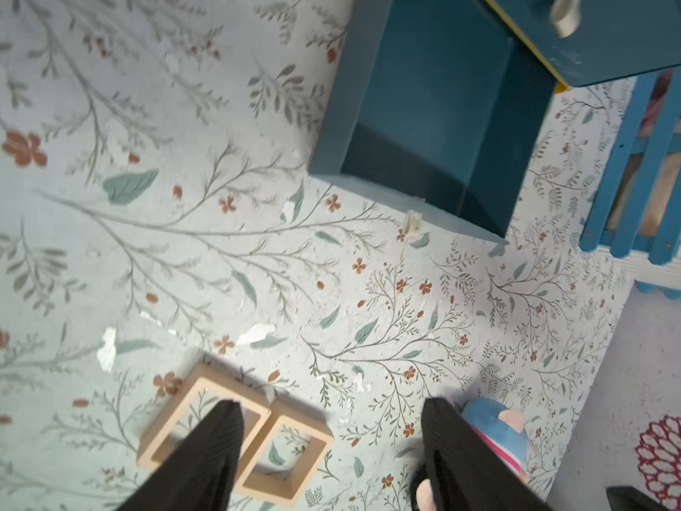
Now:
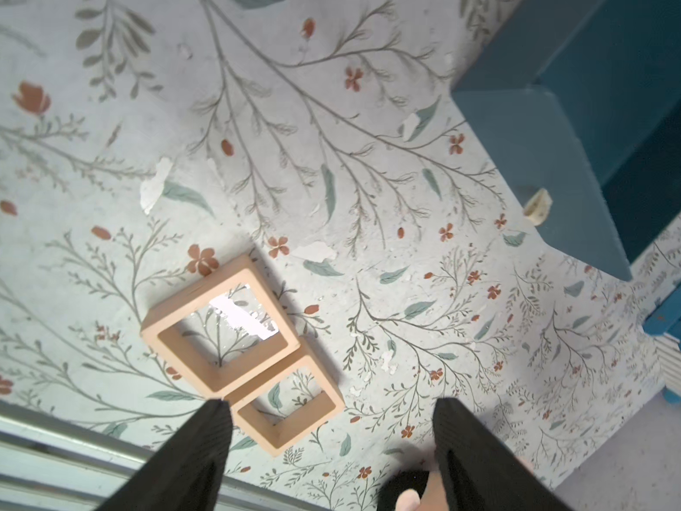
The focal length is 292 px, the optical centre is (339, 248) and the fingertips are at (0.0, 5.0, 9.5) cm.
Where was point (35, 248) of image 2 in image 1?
[35, 438]
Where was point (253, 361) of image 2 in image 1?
[239, 440]
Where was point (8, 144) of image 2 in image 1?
out of view
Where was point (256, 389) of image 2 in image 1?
[250, 460]
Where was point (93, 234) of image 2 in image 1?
[75, 407]
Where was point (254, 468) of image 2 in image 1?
out of view
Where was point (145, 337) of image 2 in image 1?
[142, 462]
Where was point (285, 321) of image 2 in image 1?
[250, 398]
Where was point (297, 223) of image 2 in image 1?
[231, 320]
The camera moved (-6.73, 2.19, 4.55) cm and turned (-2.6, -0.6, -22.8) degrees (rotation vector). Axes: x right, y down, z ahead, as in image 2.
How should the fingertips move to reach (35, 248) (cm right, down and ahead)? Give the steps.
In image 1: (35, 438)
Lens distortion: small, but non-square pixels can throw off triangulation
Depth by eye ≈ 14.6 cm
Right of the camera = (x - centre x) × depth / focal length = (35 - 339) × 14.6 / 292 = -15.2 cm
Down from the camera = (y - centre y) × depth / focal length = (248 - 248) × 14.6 / 292 = 0.0 cm
Offset = (right, down, depth) - fingertips = (-15.2, 0.0, 14.6) - (0.0, 5.0, 9.5) = (-15.2, -5.0, 5.1) cm
Between the fingers? no
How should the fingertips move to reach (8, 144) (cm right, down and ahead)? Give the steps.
In image 1: out of view, so can't triangulate
Depth by eye ≈ 12.8 cm
Right of the camera ≈ -14.6 cm
Down from the camera ≈ -4.3 cm
Offset = (right, down, depth) - fingertips = (-14.6, -4.3, 12.8) - (0.0, 5.0, 9.5) = (-14.6, -9.3, 3.3) cm
Between the fingers? no
